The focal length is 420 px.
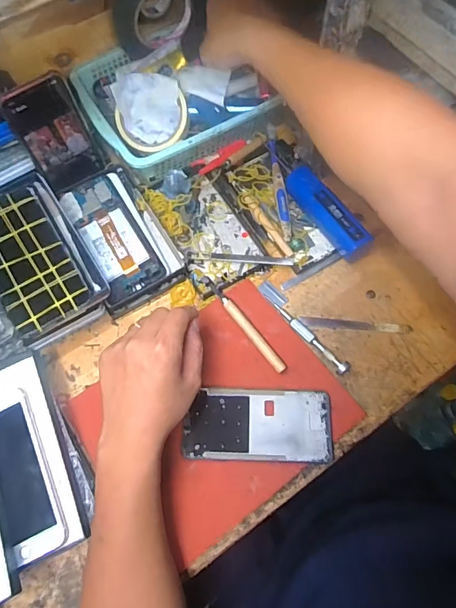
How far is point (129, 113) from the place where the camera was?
0.556 meters

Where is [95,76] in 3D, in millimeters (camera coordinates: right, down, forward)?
(-176, -304, 568)

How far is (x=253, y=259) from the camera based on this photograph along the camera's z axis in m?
0.516

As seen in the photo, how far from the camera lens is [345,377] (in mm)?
468

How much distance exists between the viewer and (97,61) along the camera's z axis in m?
0.562

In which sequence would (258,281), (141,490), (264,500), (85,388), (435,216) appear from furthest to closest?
(258,281) → (85,388) → (264,500) → (141,490) → (435,216)

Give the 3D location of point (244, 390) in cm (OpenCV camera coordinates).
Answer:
(1.8, 9.3, 45.6)

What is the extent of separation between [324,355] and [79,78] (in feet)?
1.542

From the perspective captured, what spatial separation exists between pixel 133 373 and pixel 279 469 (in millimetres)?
177

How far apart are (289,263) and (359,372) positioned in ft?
0.487

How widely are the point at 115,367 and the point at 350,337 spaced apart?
0.264m

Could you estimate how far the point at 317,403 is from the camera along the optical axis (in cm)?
44.6

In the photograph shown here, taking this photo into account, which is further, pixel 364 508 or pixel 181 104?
pixel 181 104

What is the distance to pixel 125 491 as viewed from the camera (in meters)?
0.356

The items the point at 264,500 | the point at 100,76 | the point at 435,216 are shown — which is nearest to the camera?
the point at 435,216

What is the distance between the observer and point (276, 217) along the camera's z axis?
0.544 meters

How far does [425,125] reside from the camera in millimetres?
306

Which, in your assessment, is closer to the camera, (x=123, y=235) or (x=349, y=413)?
(x=349, y=413)

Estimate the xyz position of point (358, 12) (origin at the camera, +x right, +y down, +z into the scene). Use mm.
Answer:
(121, -269, 392)

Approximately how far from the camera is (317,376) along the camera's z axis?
18.23 inches

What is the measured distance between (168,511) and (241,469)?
8.1 cm

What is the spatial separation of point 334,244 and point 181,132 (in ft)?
0.798

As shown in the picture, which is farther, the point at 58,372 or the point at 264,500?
the point at 58,372
